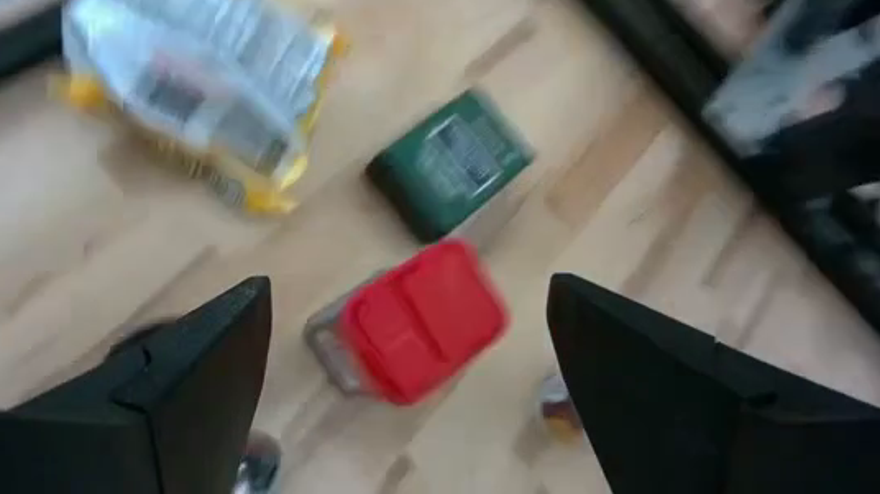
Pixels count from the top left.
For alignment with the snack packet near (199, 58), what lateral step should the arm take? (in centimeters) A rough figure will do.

It comes to 9 centimeters to the left.

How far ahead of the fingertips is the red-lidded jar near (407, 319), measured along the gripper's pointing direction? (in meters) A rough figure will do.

The red-lidded jar near (407, 319) is 0.09 meters ahead.

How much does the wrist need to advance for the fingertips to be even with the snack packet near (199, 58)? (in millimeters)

I'd say 165 millimeters.

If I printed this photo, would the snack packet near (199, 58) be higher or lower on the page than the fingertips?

The snack packet near (199, 58) is higher in the photo.

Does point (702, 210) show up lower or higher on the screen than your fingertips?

Point (702, 210) is higher in the shot.

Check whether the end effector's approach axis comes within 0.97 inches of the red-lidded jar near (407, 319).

No.

